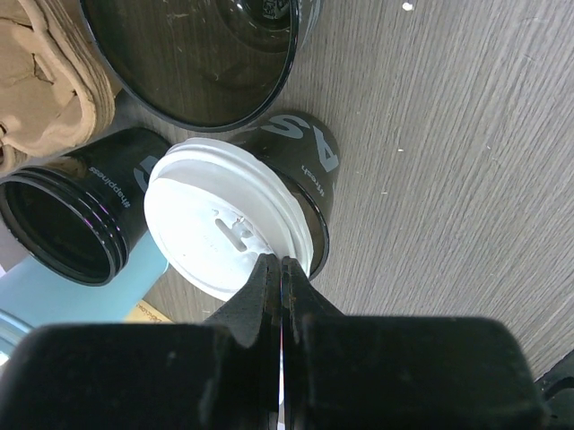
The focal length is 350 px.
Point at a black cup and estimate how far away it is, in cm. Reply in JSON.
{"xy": [73, 208], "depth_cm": 19.6}
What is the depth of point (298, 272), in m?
0.117
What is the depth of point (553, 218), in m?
0.218
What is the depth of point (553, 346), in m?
0.281
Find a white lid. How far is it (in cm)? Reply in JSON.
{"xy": [220, 210], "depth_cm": 14.2}
